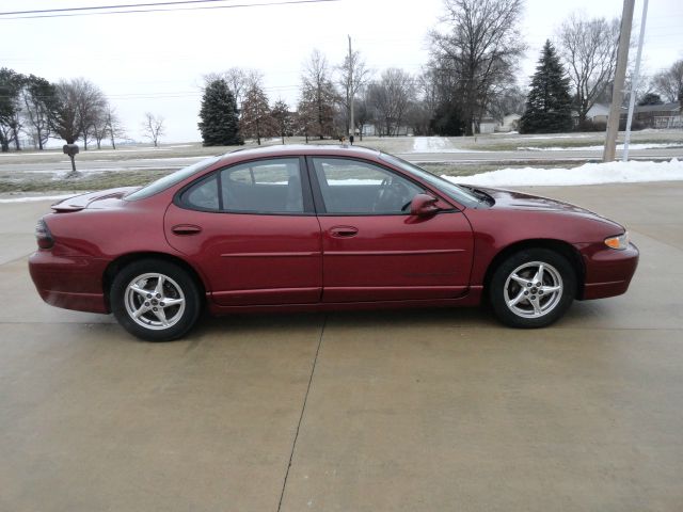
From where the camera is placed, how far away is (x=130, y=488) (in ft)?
7.56

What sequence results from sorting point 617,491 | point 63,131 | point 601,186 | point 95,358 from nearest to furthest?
point 617,491, point 95,358, point 601,186, point 63,131

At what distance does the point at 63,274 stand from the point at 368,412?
2506 mm

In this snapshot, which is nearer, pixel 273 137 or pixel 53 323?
pixel 53 323

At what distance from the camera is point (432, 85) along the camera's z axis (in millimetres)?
65625

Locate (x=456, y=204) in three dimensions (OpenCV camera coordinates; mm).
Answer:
(861, -389, 3744)

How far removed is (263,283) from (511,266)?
1.86m

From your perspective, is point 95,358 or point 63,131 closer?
point 95,358

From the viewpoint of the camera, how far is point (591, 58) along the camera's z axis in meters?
69.0

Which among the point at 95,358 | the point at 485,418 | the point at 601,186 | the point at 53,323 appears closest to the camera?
the point at 485,418

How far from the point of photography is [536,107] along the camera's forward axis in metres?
54.0

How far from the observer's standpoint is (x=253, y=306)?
3.77m

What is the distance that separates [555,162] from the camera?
56.1 feet

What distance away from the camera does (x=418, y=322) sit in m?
4.05

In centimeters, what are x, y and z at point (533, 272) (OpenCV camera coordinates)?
(146, 13, 381)

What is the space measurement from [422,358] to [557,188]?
28.5 feet

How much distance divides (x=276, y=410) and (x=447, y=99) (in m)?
57.1

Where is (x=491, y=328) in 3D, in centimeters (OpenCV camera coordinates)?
(118, 57, 392)

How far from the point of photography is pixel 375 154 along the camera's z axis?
13.4ft

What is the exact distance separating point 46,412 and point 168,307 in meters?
1.08

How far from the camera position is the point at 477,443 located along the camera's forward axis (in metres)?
2.54

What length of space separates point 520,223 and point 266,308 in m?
2.00

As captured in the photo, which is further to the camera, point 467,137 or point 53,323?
point 467,137
